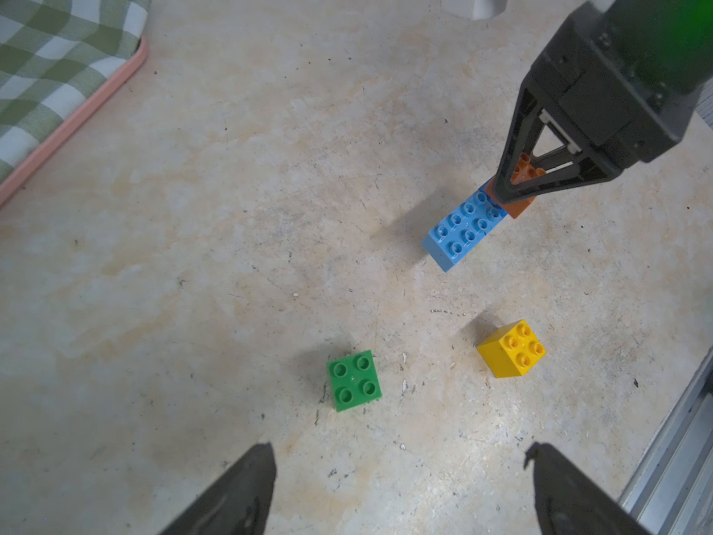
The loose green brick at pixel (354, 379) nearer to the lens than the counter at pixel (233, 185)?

Yep.

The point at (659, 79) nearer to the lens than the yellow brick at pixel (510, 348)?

Yep.

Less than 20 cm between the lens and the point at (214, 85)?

Nope.

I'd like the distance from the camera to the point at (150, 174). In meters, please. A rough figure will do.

0.27 m.

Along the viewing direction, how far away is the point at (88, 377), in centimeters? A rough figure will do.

22 cm.

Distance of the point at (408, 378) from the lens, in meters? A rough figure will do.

0.24 m.

